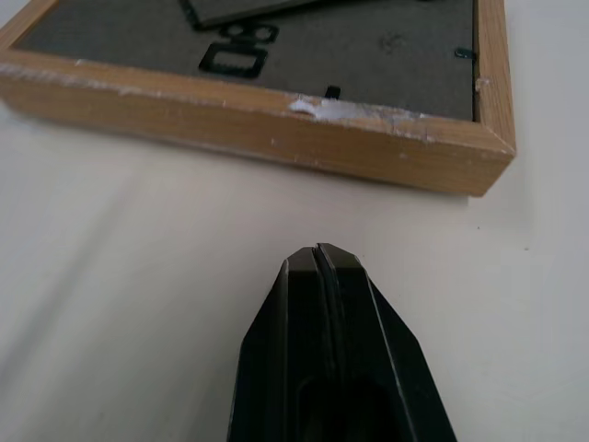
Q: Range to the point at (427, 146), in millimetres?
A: 98 mm.
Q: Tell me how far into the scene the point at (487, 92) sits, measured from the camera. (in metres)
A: 0.107 m.
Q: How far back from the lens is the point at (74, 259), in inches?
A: Close to 4.3 in.
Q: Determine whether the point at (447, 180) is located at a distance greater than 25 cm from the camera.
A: No
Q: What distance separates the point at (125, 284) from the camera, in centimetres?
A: It's 10.4 cm away.
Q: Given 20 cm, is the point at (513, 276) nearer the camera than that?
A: Yes
